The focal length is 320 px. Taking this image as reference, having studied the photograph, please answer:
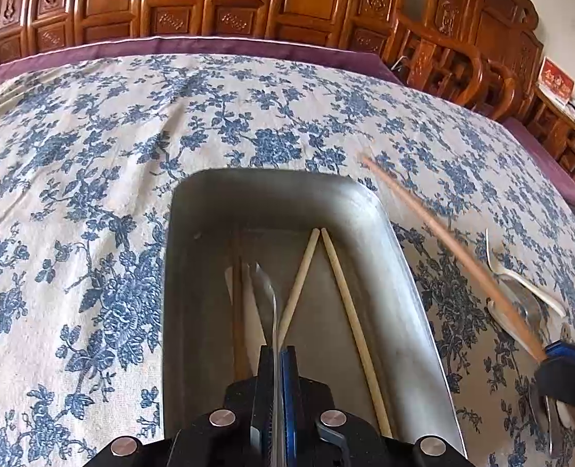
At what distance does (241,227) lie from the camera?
0.692ft

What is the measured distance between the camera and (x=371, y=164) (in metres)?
0.314

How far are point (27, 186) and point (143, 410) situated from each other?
22.5 cm

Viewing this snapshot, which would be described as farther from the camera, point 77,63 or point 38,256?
point 77,63

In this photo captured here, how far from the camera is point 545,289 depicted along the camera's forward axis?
0.865 ft

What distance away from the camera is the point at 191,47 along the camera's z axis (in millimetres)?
798

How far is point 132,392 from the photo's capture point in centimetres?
13.7

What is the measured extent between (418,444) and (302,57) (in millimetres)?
982

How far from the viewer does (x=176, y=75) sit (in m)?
0.388

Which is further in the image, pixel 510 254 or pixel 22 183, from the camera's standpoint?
pixel 510 254

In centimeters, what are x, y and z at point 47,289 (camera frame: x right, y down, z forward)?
(-15.6, 3.1, 16.2)

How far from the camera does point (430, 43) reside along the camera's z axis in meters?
0.773

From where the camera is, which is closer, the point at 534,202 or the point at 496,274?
the point at 496,274

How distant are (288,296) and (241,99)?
26.9cm

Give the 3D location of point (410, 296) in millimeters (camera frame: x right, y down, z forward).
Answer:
(63, 31, 152)

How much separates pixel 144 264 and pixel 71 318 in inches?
2.35

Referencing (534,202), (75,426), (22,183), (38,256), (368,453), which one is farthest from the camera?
(534,202)

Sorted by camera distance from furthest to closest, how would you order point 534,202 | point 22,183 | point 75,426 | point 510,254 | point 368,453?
point 534,202 > point 510,254 > point 22,183 > point 75,426 > point 368,453

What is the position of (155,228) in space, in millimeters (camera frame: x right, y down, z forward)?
(-92, -6, 210)

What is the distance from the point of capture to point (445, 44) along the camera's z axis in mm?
703

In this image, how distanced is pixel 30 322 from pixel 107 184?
12.8 cm

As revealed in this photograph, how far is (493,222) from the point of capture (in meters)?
0.311

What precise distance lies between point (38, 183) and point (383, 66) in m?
1.065
